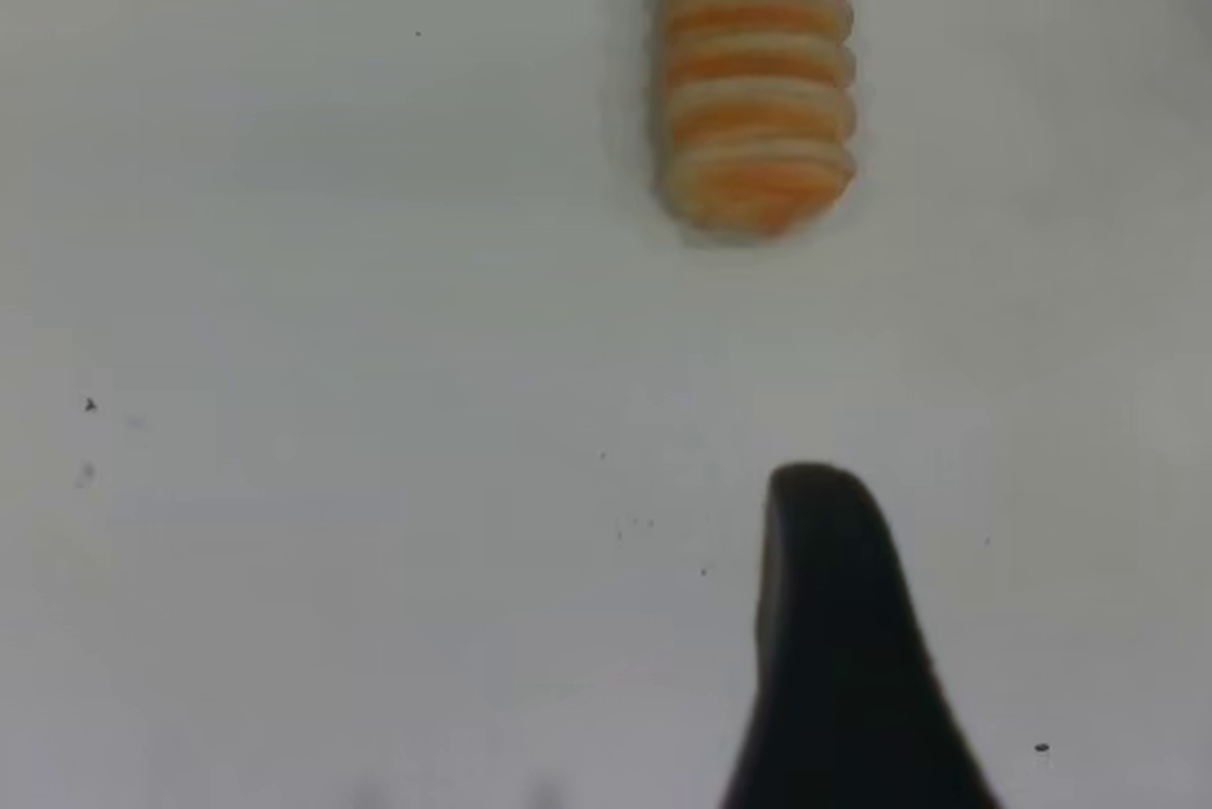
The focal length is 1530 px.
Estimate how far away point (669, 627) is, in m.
0.455
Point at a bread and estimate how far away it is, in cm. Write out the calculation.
Position in the image: (754, 63)
Endpoints: (659, 35), (849, 26)
Size in the image = sqrt((849 - 659)^2 + (35 - 26)^2) = 190 px
Actual size ≈ 6.2 cm
Depth = focal length * actual size / size in the image = 1530 * 6.2 / 190 = 49.9 cm
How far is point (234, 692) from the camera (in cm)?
44.2
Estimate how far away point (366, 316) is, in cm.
48.7
